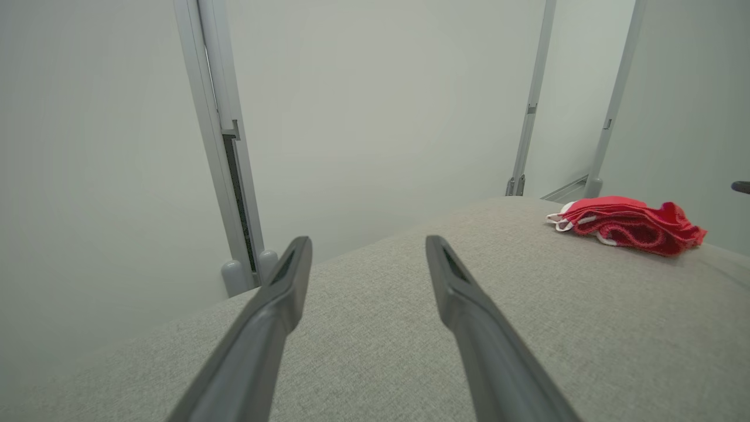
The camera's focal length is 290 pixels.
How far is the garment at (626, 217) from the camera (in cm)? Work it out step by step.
Real size ≈ 6.0 cm
Endpoints: (621, 247), (631, 198)
Size in the image = √((631 − 621)² + (247 − 198)²) = 50 px
Depth = focal length × real size ÷ size in the image = 290 × 6.0 ÷ 50 = 34.8 cm
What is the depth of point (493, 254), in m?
0.343
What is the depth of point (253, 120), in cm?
50.7
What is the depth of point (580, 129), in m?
1.364
